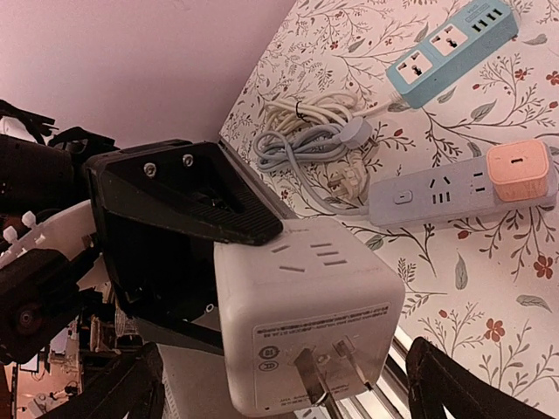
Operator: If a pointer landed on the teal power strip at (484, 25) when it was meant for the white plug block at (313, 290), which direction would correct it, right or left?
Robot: left
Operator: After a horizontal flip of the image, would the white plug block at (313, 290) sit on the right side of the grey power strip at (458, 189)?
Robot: yes
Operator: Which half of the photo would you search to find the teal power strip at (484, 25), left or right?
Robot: right
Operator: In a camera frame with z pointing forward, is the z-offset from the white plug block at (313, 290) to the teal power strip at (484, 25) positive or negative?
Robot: positive
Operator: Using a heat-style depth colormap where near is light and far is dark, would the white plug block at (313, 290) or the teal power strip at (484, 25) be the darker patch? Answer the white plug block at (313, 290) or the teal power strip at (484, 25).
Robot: the teal power strip
